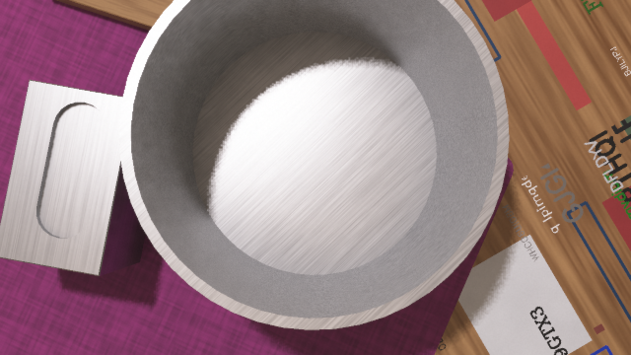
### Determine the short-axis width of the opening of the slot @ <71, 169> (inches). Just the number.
0.9

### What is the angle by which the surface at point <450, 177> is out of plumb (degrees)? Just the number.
5

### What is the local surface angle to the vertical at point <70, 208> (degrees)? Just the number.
90

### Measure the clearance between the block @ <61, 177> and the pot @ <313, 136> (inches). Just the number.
0.3

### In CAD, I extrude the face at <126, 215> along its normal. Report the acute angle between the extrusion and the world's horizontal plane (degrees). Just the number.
0

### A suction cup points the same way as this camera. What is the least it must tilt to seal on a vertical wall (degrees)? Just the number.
88

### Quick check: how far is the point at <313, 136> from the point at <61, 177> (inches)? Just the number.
5.0

